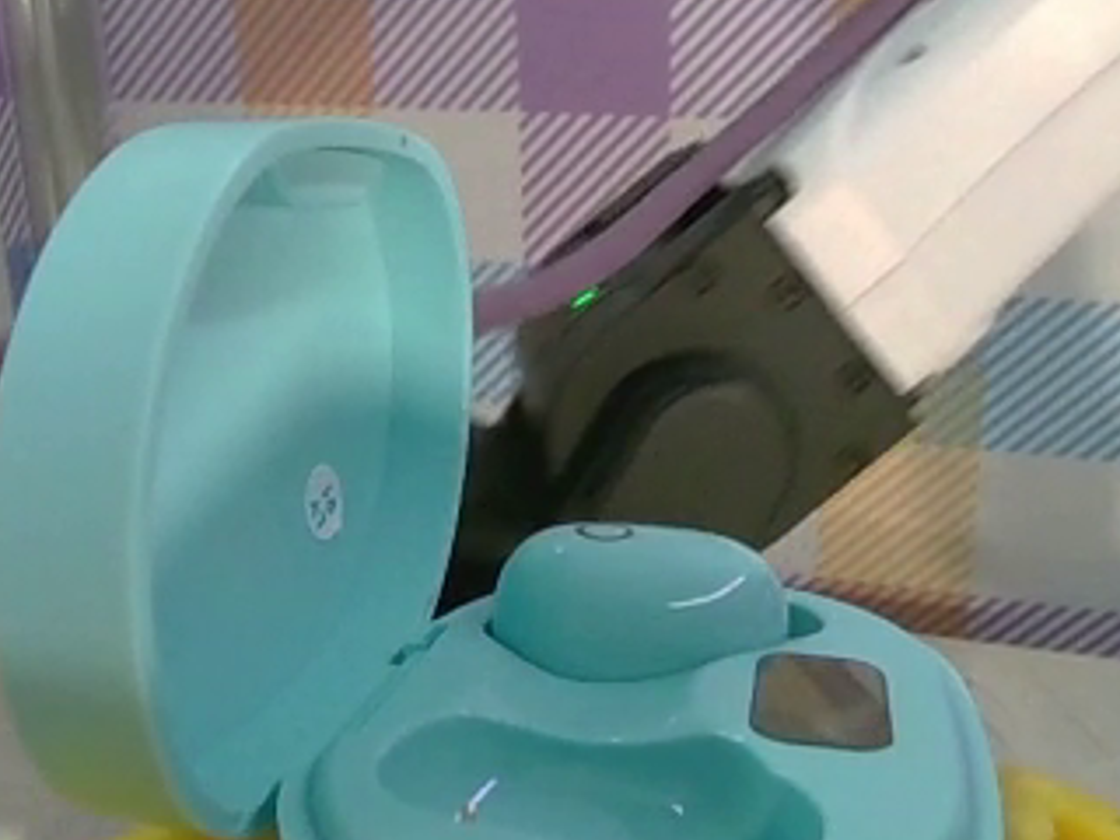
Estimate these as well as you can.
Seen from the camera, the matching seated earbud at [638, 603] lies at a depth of 85 mm.
